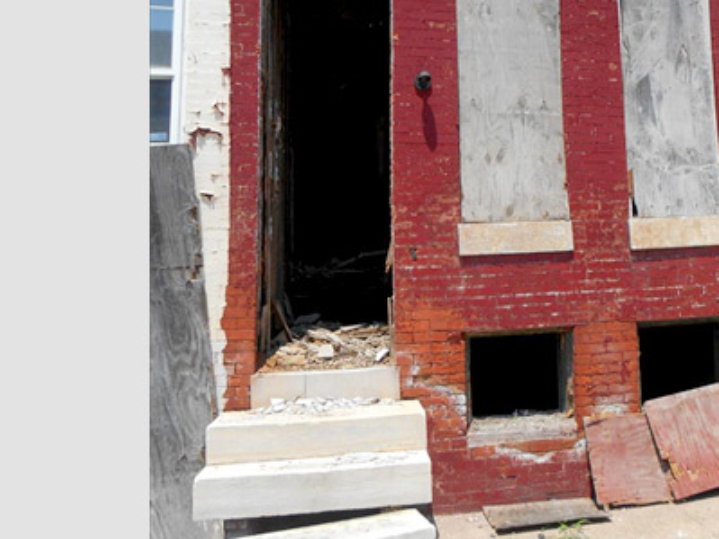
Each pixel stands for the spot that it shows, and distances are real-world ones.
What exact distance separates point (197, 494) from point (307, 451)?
2.48 feet

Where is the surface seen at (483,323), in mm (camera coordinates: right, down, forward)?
(991, 437, 5928)

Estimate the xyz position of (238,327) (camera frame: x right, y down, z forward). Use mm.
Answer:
(-894, 434, 5863)

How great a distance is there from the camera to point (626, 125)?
6054 millimetres

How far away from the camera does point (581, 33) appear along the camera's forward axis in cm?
602

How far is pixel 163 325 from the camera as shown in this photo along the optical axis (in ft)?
19.2

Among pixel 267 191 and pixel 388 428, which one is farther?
pixel 267 191

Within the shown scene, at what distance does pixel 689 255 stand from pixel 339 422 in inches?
129

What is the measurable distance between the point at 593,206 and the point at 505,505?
254 cm

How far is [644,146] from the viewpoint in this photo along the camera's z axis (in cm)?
607

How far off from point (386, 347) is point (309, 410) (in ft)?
3.14

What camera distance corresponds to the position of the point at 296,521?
4.90m

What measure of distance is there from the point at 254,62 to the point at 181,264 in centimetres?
163

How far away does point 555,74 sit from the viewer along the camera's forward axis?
601cm

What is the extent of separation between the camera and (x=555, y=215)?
5.96m

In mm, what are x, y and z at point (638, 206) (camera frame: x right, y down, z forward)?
(2349, -536, 6029)

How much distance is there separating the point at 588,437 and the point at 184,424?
314 centimetres

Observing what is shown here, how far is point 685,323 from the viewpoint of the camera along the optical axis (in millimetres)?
6267

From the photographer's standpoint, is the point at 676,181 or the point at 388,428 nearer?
the point at 388,428

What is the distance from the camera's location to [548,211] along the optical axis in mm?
5966
